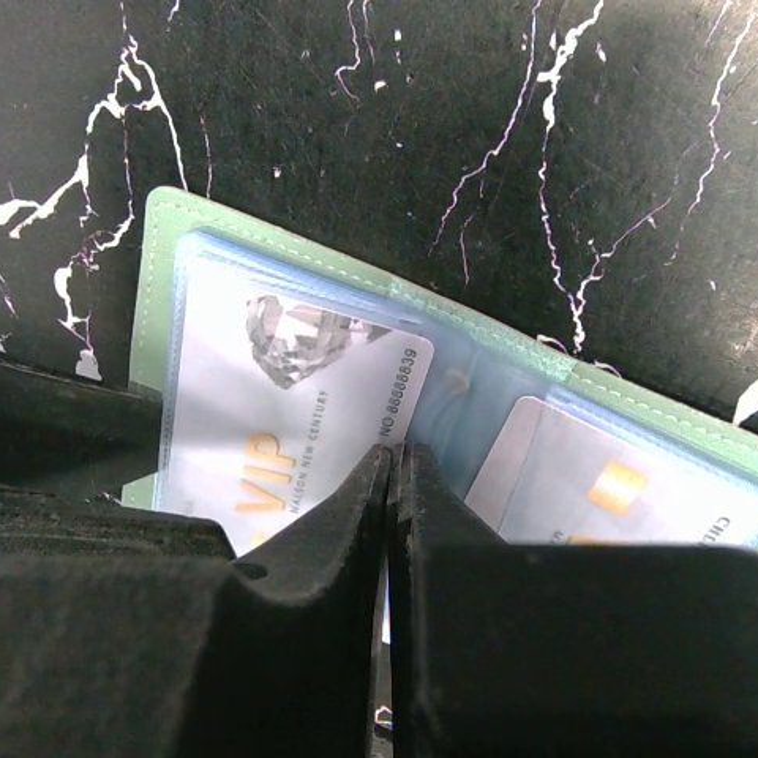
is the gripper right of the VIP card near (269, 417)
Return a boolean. true
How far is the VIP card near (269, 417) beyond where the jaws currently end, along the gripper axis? approximately 7 millimetres
